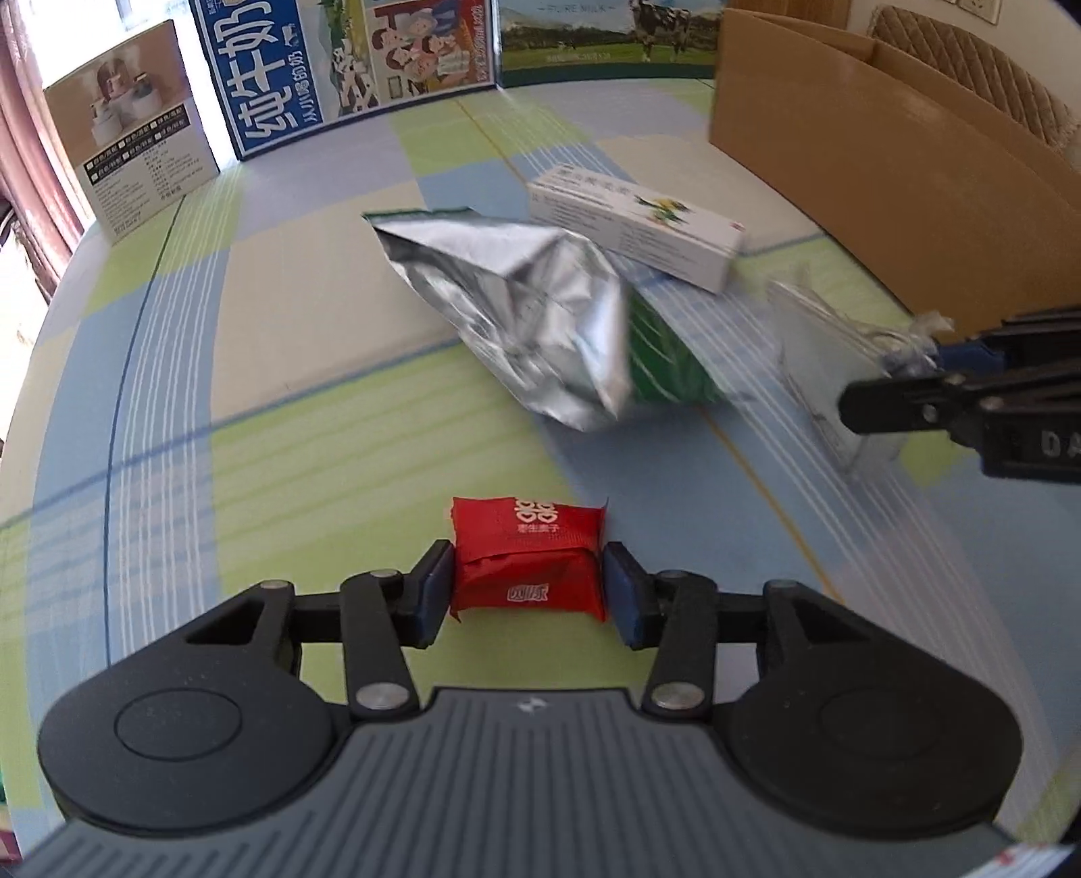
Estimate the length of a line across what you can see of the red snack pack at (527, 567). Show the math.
Real size ≈ 3.3 cm
Opposite edges: (527, 607), (529, 501)
Size in pixels = sqrt((529 - 527)^2 + (607 - 501)^2) = 106 px
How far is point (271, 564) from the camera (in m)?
0.17
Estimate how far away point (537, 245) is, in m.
0.20
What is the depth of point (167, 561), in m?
0.17
